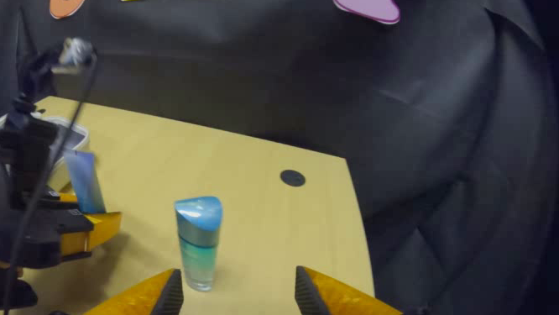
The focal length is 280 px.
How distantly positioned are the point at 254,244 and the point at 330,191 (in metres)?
0.24

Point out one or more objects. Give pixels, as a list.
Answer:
- blue-capped bottle (198, 243)

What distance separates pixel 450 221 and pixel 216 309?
0.76 m

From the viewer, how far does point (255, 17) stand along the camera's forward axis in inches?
22.28

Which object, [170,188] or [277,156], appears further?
[277,156]

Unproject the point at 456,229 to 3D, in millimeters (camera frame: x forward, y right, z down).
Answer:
(699, 558, 232)

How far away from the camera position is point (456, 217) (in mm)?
707

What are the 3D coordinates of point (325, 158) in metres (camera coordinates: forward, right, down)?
(0.705, 0.119, 0.000)

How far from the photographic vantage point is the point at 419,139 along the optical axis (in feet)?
2.25

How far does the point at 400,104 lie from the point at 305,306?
0.65 meters

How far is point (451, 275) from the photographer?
2.187 ft

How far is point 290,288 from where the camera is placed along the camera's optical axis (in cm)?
34.5

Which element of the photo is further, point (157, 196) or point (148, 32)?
point (148, 32)

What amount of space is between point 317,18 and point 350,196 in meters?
0.45

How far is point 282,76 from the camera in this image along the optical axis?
64.2cm

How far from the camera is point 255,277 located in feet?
1.15

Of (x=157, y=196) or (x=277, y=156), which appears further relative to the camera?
(x=277, y=156)

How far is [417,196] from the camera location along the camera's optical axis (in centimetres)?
79.4
